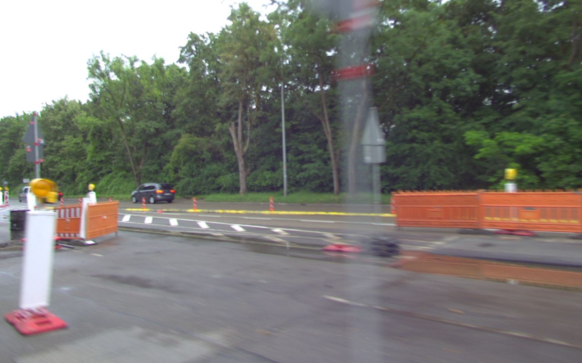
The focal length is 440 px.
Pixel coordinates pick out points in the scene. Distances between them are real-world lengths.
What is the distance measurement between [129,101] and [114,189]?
10.6 meters

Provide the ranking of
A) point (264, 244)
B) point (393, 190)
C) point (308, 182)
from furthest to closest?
point (308, 182), point (393, 190), point (264, 244)

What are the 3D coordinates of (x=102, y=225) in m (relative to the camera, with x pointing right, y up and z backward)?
(-5.53, -1.25, -12.47)

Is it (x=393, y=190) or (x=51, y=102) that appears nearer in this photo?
(x=393, y=190)

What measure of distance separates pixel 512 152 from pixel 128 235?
2124cm

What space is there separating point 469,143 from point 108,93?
31.7 metres

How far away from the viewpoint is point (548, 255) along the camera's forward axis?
27.5 feet

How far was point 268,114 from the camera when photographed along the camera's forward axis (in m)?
37.6

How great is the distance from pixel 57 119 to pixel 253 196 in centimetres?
4220

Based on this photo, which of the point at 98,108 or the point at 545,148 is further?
the point at 98,108

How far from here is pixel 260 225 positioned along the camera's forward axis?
50.8 feet

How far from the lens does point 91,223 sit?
1175 cm

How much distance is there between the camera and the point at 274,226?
1491cm

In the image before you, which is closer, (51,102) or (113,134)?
(113,134)

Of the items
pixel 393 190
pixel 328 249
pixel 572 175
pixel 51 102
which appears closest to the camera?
pixel 328 249

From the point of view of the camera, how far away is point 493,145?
2154cm

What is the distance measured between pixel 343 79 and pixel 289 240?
982 centimetres

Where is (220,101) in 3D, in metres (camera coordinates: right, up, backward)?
(-6.20, 6.83, -37.97)

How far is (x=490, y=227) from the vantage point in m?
11.3

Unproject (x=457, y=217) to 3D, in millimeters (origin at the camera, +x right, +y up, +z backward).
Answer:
(4349, -910, -11667)

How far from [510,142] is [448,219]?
39.9ft

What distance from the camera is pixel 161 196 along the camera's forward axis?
34.4 metres

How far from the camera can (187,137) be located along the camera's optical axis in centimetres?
3867
